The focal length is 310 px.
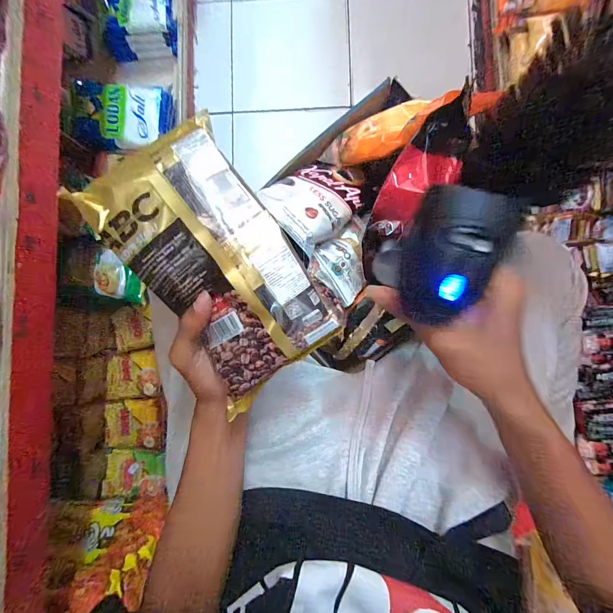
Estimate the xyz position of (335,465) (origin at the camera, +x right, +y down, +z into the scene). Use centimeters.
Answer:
(2.9, 16.0, 32.4)

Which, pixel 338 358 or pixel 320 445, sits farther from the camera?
pixel 338 358

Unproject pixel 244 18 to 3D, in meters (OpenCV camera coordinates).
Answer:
(-0.157, -0.727, 0.755)

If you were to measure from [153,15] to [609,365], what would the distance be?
3.640ft

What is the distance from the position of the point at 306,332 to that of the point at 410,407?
164 millimetres

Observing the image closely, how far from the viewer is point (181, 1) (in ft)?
2.313

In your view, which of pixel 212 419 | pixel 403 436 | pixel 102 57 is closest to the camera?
pixel 212 419

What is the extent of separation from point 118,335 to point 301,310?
525mm

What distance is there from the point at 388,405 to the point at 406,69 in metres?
0.813

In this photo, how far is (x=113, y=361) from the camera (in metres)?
0.613

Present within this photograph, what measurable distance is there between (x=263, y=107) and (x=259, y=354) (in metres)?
0.756

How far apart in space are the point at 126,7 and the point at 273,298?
2.659ft

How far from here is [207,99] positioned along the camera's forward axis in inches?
29.78

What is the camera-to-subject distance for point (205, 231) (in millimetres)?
224

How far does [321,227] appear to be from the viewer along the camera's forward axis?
1.263 ft

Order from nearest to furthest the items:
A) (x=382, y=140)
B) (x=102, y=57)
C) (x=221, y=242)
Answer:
1. (x=221, y=242)
2. (x=382, y=140)
3. (x=102, y=57)

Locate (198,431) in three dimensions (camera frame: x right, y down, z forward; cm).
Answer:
(-9.9, 11.3, 28.8)

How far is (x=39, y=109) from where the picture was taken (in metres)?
0.316

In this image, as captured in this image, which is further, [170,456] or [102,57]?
[102,57]

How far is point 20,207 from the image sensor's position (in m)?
0.294

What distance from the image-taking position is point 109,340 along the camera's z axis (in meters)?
0.631

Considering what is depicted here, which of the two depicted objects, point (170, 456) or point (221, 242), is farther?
point (170, 456)

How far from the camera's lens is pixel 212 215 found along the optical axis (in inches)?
8.82
